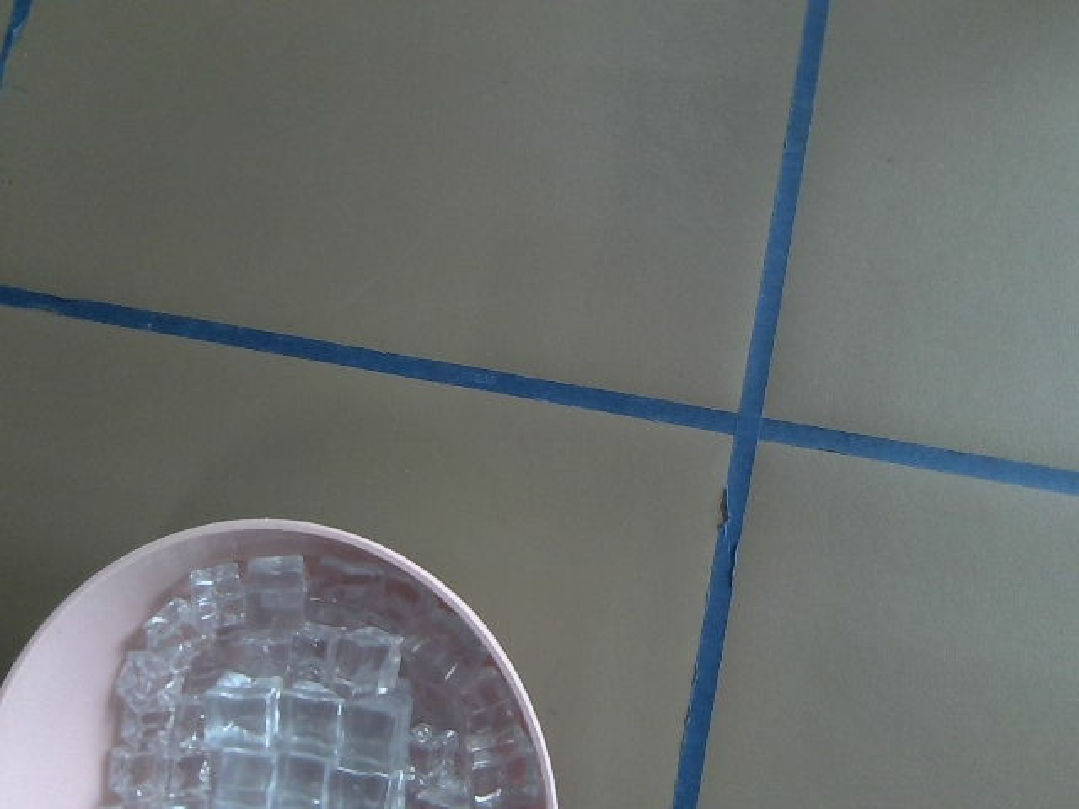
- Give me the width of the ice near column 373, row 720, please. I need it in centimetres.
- It's about 2.5 cm across.
